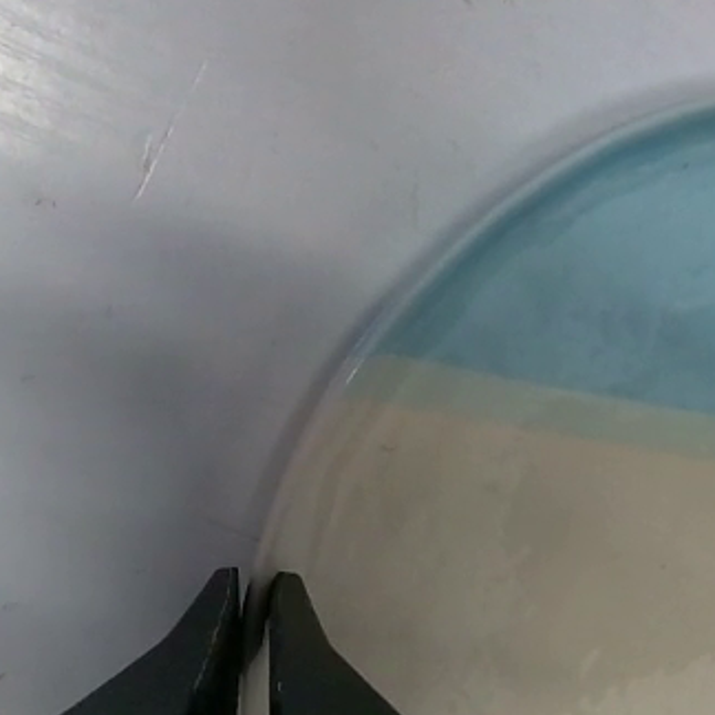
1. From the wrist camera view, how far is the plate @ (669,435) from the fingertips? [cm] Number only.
8.1
